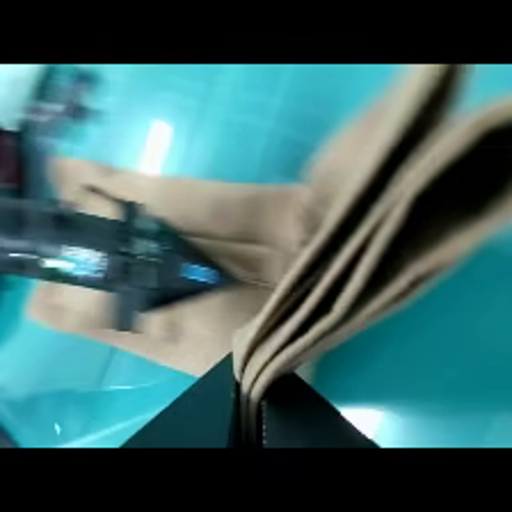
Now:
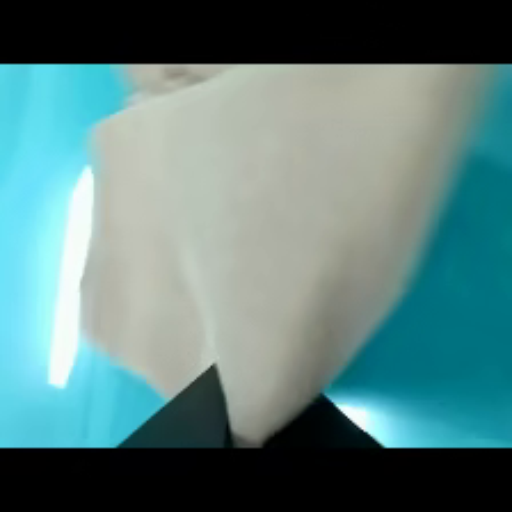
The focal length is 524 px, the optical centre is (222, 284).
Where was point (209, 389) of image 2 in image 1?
on the gripper
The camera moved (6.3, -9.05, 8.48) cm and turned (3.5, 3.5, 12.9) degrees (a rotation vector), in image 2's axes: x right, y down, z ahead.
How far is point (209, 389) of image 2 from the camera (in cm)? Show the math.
Same point in image 1: it moves with the camera, so can't triangulate
Estimated depth ≈ 13.3 cm
